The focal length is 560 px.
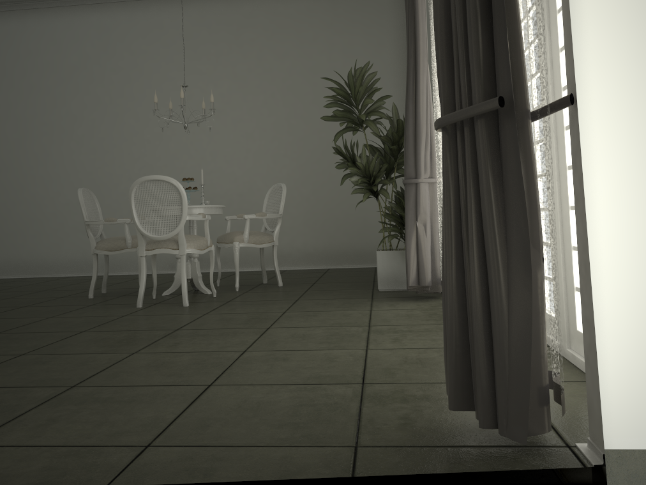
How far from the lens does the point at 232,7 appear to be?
7.66 metres

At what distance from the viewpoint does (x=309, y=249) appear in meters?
7.70

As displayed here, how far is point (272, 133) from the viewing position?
768 centimetres

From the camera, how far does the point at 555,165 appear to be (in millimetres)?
2476

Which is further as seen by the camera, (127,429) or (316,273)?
(316,273)

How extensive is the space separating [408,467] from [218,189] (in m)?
6.62

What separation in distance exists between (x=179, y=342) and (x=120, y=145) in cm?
548

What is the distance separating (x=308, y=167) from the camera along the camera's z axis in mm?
7651

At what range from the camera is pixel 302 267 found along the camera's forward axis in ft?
25.3

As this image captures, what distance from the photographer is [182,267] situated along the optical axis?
4.63m

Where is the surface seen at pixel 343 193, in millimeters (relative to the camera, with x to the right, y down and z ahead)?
(281, -667, 7618)

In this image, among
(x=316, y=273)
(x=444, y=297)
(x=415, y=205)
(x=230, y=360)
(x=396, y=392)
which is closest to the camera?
(x=444, y=297)

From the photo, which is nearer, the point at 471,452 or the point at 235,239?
the point at 471,452

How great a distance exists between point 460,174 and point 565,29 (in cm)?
50

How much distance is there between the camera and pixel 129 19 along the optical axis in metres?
7.82

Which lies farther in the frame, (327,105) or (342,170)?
(342,170)

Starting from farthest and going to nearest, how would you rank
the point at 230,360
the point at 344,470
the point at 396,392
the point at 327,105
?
the point at 327,105 > the point at 230,360 > the point at 396,392 > the point at 344,470

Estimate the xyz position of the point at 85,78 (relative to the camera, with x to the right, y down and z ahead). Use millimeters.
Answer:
(-3422, -2345, 7925)

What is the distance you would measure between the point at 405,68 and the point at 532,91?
20.2 feet

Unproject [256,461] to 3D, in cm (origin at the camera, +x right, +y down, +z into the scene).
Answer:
(-18, 59, 160)

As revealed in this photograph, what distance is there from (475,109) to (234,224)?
21.2 ft

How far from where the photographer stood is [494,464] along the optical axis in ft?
4.97

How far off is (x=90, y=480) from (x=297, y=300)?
3.20 meters
